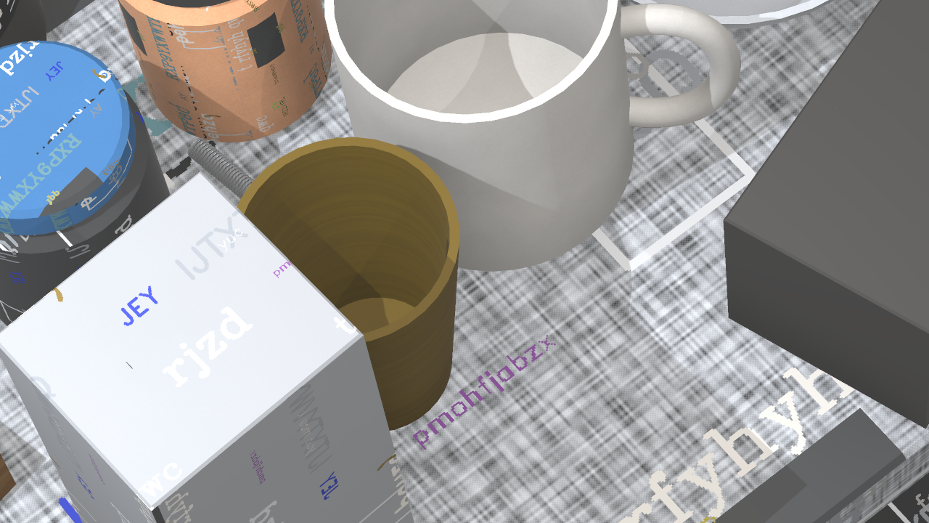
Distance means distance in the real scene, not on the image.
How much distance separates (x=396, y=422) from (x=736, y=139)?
0.152 metres

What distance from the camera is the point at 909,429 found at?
1.109m

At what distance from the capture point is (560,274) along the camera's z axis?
3.755ft

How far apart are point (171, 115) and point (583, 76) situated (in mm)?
172

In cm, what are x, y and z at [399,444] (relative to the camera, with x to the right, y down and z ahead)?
(-2.1, 5.9, 112.2)

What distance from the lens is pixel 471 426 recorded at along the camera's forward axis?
1.123 meters

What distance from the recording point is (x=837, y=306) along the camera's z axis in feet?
3.513

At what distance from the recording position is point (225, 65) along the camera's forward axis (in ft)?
3.692

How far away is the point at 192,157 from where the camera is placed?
117.1 cm

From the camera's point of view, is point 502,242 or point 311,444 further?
point 502,242

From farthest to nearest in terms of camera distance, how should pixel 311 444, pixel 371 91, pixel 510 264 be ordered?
pixel 510 264
pixel 371 91
pixel 311 444

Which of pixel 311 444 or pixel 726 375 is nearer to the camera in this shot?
pixel 311 444

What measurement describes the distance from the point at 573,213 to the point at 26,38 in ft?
0.655

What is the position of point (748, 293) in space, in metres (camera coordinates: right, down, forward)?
(0.090, 0.010, 1.105)

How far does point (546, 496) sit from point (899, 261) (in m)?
0.140

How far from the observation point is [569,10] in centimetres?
115.2

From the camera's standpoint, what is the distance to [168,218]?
0.953 meters

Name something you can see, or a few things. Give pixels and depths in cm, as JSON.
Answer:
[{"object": "cup", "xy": [372, 255], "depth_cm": 112.2}]
